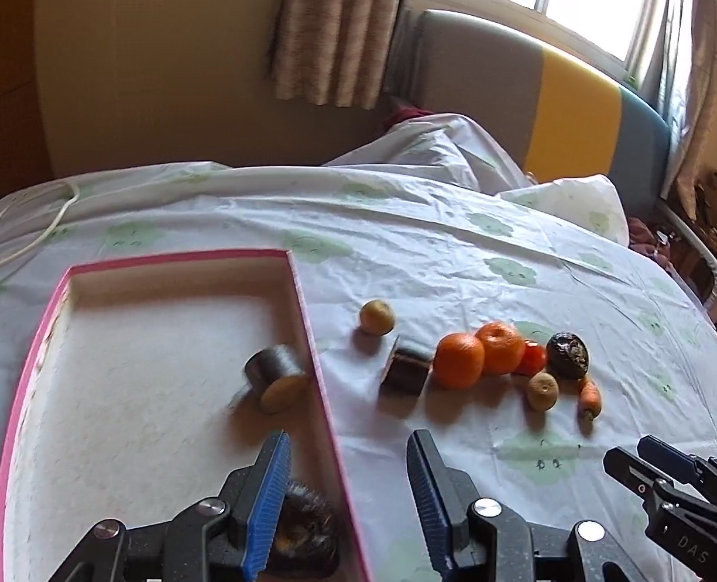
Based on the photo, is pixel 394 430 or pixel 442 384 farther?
pixel 442 384

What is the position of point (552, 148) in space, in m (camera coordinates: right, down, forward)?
(0.640, -0.495, 1.009)

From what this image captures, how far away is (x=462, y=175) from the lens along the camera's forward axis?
0.626 meters

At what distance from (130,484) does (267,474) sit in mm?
125

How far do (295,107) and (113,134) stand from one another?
0.755 meters

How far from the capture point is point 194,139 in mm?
1157

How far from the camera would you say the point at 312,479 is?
0.171 metres

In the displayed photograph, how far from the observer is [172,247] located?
0.990 feet

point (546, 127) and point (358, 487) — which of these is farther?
point (546, 127)

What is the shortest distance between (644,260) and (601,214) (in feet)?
0.496

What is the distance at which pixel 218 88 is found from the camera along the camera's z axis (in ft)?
3.421

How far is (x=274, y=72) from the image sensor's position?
37.52 inches

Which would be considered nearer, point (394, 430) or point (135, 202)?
point (394, 430)

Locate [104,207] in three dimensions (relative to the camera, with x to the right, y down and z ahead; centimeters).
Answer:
(-28.7, -10.7, 33.1)

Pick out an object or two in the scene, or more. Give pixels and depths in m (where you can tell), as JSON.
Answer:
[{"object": "pink-rimmed tray", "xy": [305, 347], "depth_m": 0.212}, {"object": "small brown fruit", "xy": [377, 316], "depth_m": 0.255}, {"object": "white cord", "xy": [50, 234]}, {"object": "dark round root", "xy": [306, 537], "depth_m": 0.127}]

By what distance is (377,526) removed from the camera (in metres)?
0.159

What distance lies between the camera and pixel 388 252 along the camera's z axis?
347 millimetres

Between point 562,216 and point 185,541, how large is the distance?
76.2 centimetres
